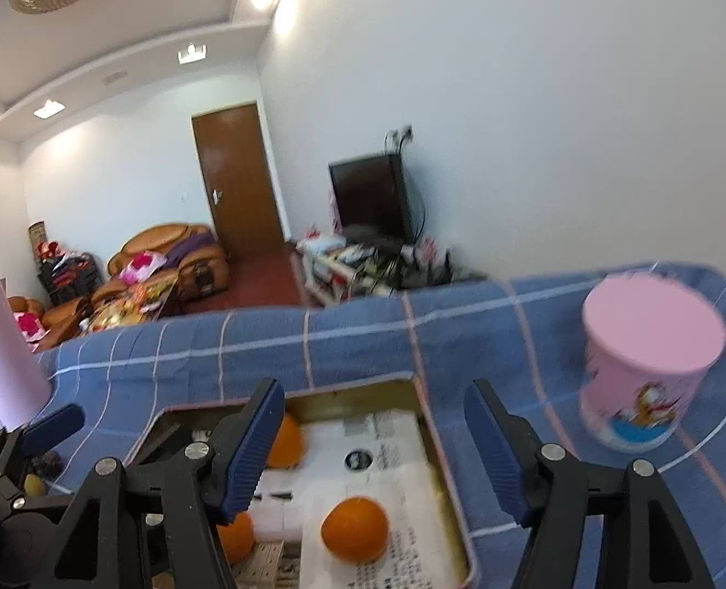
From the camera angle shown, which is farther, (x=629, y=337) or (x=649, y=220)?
(x=649, y=220)

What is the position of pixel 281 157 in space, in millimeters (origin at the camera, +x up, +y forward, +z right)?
(1619, 3656, -971)

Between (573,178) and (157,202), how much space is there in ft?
14.03

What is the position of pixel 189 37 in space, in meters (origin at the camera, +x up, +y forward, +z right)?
(2.687, 2.374, -1.843)

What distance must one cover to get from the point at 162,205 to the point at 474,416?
4.46 metres

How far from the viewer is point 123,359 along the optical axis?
31.6cm

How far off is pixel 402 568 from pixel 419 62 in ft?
5.21

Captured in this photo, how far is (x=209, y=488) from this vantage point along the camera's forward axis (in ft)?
0.20

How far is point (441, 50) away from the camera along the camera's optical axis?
1.06m

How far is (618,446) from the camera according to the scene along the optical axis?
0.15 meters

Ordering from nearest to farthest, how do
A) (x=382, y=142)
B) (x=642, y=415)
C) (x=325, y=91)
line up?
(x=642, y=415) < (x=382, y=142) < (x=325, y=91)

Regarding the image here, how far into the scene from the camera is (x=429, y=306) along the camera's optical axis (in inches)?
10.88

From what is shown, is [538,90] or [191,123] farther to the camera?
[191,123]

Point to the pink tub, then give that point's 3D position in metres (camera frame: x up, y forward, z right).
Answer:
(647, 362), at (-0.035, 0.122, 0.144)

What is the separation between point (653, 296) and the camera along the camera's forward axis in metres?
0.16

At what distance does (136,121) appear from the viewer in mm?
3124

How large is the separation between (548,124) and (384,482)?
1046 mm

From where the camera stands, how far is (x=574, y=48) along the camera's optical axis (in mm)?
602
